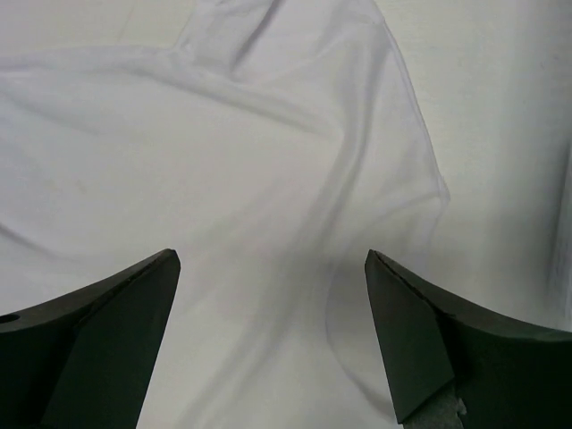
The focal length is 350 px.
**Question:** Give me the depth of point (348,296).
**Answer:** Judging by eye, point (348,296) is 29.2cm from the camera.

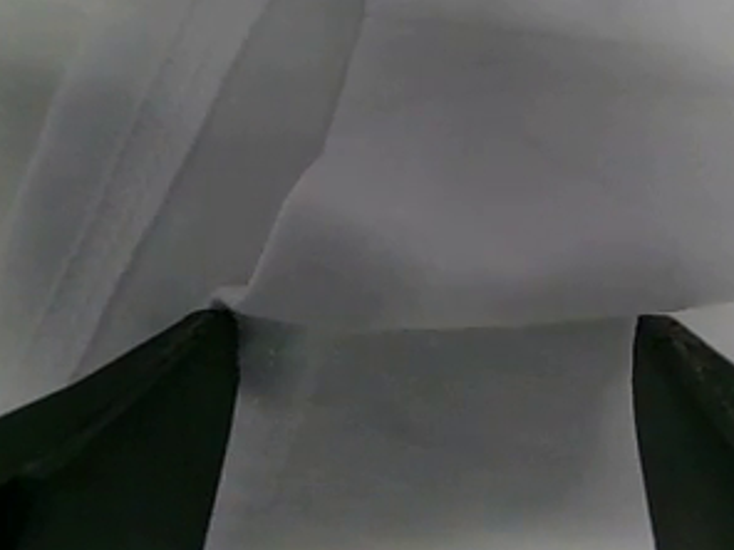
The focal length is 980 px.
**Question:** Give me the depth of point (633,452).
**Answer:** Judging by eye, point (633,452) is 16.5cm from the camera.

